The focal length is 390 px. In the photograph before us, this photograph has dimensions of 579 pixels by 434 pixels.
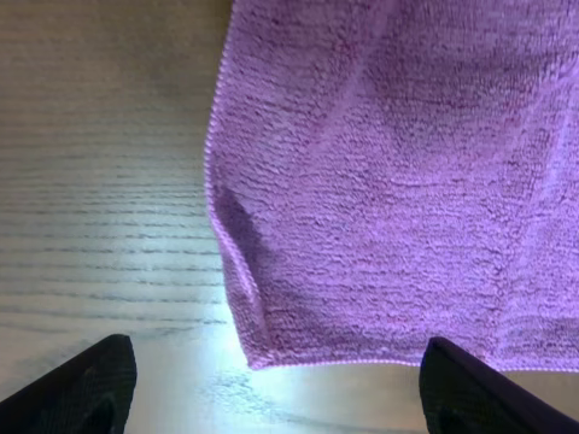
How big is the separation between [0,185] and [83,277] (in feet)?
0.168

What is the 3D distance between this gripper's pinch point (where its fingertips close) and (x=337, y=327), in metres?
0.088

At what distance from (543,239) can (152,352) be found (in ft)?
0.617

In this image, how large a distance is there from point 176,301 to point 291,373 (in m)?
0.067

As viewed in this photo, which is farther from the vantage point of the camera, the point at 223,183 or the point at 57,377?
the point at 223,183

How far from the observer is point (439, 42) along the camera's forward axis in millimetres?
146

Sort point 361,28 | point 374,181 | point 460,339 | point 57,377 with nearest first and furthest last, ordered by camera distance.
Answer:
point 57,377
point 361,28
point 374,181
point 460,339

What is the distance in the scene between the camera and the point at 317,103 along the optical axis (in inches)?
5.96

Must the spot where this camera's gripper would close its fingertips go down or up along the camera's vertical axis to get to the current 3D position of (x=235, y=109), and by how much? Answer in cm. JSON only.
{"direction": "up", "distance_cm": 7.5}

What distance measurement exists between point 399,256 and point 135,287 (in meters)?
0.119

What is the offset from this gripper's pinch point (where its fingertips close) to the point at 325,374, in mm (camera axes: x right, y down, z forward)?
(22, 45, 101)

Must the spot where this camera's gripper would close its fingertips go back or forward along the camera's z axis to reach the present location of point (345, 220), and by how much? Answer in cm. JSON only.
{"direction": "forward", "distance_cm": 7.4}

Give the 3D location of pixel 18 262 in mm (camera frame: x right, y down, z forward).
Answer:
(-120, 20, 167)

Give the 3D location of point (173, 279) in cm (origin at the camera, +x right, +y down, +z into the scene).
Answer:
(-5.2, 2.8, 17.4)

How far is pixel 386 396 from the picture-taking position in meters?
0.202

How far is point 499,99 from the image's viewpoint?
152 mm

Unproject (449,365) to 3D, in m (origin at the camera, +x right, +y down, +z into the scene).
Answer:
(0.033, 0.031, 0.082)

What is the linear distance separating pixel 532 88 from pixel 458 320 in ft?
0.338

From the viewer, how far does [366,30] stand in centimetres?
14.4

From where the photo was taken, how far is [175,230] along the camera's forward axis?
167 mm

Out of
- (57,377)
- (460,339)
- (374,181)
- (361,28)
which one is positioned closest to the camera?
(57,377)

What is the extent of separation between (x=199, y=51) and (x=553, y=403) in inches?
9.65

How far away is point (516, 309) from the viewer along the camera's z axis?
18.7 cm

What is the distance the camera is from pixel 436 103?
151 millimetres

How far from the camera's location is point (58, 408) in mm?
63

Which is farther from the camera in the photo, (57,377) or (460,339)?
(460,339)

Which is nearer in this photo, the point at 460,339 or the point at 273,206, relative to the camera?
the point at 273,206
